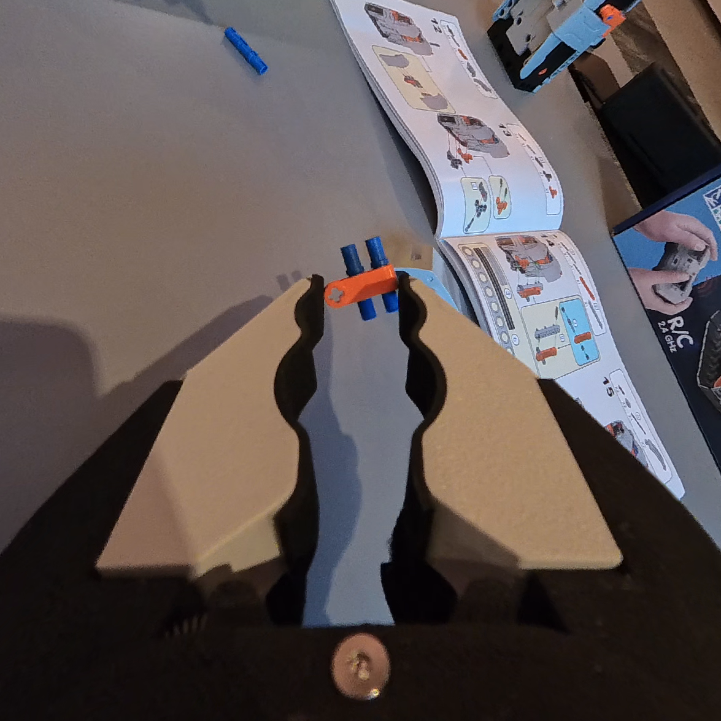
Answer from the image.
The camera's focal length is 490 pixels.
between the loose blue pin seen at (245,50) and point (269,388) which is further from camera loose blue pin seen at (245,50)
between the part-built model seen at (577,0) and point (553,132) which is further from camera point (553,132)
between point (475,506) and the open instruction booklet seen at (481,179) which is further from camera open instruction booklet seen at (481,179)
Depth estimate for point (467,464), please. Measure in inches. 3.1
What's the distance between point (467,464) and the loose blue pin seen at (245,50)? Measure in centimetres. 22.4
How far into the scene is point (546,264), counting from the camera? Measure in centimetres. 29.3
